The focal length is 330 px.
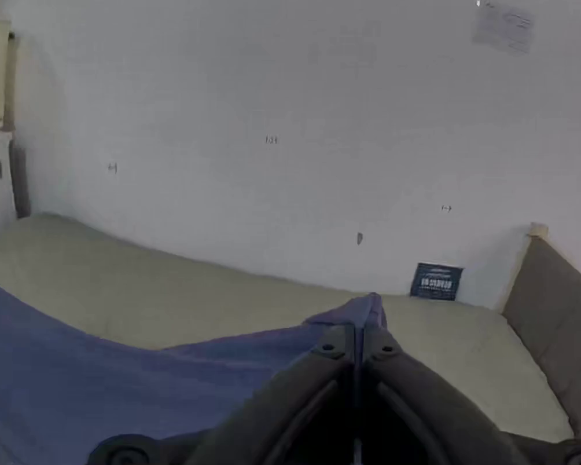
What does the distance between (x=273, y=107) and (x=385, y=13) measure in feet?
1.503

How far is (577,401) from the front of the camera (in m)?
0.512

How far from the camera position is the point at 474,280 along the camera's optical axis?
1.095 metres

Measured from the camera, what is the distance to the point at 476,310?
102.4 cm

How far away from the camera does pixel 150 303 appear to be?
931mm

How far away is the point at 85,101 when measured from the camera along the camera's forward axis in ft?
3.620

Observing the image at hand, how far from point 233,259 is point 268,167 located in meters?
0.371

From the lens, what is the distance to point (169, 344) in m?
0.794

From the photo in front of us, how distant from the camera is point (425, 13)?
2.559 ft

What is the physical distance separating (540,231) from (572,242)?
0.263m

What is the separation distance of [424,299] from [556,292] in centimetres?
48.0

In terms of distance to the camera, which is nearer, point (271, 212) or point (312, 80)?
point (312, 80)

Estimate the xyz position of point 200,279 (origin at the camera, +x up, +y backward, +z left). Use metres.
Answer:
(-0.161, -1.104, 0.308)

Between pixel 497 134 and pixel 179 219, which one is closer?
pixel 497 134

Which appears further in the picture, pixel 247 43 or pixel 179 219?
pixel 179 219

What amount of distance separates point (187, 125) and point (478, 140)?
97.3 cm

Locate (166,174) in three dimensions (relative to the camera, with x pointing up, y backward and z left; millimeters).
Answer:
(194, -1140, 452)

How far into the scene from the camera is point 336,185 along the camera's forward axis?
1049 mm

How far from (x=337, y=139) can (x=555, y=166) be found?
791mm

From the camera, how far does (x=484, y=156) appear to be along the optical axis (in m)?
0.918

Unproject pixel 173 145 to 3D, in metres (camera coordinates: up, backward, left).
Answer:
(0.287, -1.095, 0.419)
